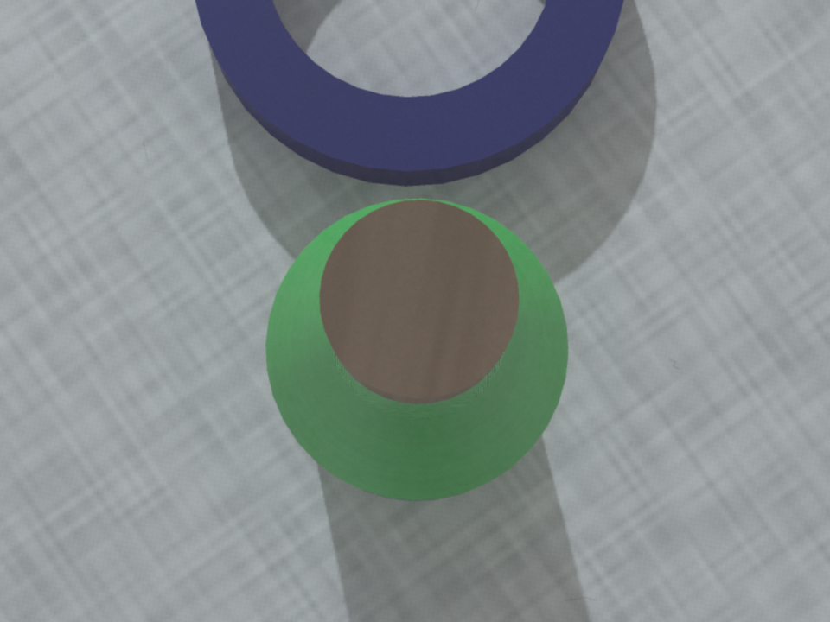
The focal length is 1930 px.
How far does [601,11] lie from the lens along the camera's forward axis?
50.4cm

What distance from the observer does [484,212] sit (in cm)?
52.3

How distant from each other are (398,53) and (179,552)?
148 millimetres

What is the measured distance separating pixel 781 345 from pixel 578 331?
0.055 metres

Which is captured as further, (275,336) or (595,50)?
(595,50)

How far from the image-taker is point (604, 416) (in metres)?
0.518

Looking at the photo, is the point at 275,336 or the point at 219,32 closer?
the point at 275,336

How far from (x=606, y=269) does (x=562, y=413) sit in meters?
0.041

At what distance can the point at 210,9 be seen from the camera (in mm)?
504

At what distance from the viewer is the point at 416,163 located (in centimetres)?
50.0

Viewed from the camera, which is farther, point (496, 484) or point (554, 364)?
point (496, 484)

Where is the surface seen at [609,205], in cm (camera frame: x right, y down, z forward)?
(5.3, -2.9, 52.4)

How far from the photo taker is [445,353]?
0.288 m

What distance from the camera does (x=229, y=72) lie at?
1.649 ft

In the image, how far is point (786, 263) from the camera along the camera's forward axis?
52.2 cm

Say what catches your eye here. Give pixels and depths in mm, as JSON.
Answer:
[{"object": "bottle", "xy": [417, 349], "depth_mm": 288}]

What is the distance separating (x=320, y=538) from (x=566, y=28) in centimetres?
15.0

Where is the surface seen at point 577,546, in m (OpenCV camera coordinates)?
(0.043, 0.063, 0.514)
